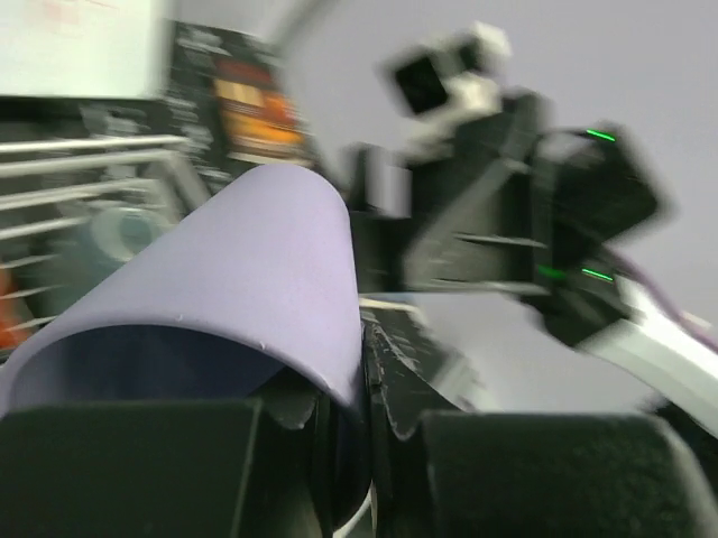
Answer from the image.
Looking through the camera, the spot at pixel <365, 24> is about 79.1 centimeters away.
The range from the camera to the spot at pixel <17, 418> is 3.3 centimeters.
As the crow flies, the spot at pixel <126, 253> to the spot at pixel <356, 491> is 28.6 centimeters.
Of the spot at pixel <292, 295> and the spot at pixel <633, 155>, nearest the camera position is the spot at pixel <292, 295>.
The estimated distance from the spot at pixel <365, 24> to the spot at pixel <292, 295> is 83.1 centimeters.
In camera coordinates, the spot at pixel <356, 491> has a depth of 10.1 centimeters.
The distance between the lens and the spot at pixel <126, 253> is 32.1 centimeters.
